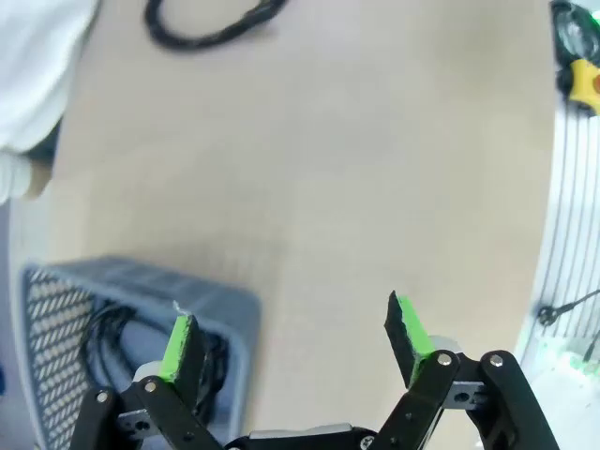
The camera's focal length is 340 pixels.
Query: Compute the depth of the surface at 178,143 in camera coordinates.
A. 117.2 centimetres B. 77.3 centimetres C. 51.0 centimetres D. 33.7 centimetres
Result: D. 33.7 centimetres
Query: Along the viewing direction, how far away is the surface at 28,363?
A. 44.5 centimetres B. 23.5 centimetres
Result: B. 23.5 centimetres
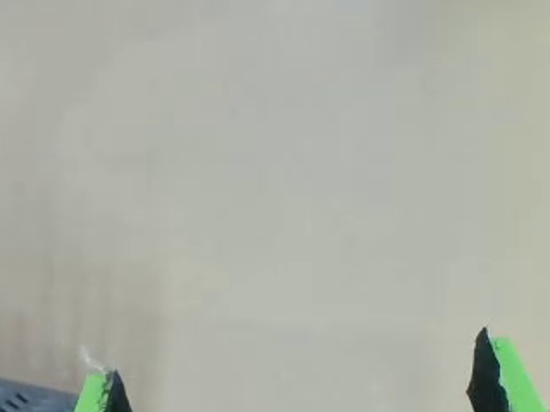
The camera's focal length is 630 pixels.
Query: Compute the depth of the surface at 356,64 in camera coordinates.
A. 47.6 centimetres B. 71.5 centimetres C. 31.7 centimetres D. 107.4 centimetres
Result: C. 31.7 centimetres
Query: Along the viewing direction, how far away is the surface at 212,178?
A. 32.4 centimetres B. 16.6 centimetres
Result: A. 32.4 centimetres
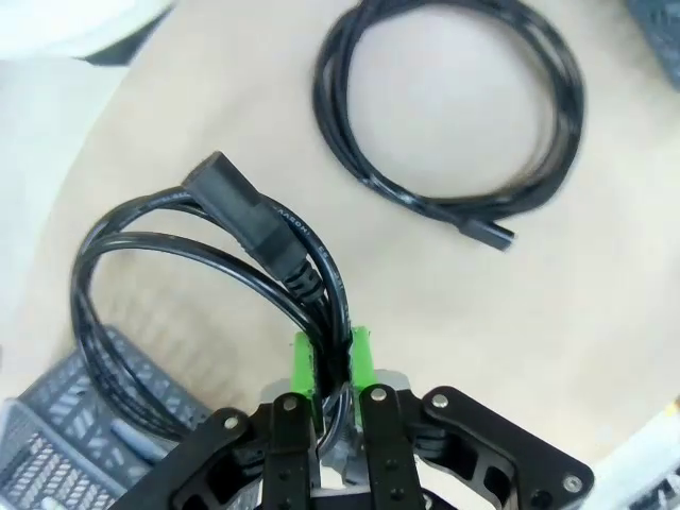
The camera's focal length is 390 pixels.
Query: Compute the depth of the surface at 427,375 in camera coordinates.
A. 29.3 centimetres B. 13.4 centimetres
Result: A. 29.3 centimetres
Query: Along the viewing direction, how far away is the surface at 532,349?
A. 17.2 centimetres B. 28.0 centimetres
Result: B. 28.0 centimetres
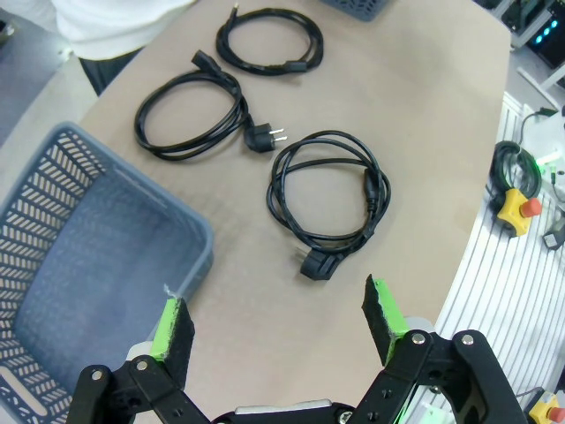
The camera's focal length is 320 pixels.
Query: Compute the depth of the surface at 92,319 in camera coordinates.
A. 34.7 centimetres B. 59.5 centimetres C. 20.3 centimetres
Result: A. 34.7 centimetres
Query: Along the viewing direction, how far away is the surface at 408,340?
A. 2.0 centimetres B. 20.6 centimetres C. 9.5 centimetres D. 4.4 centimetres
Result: C. 9.5 centimetres
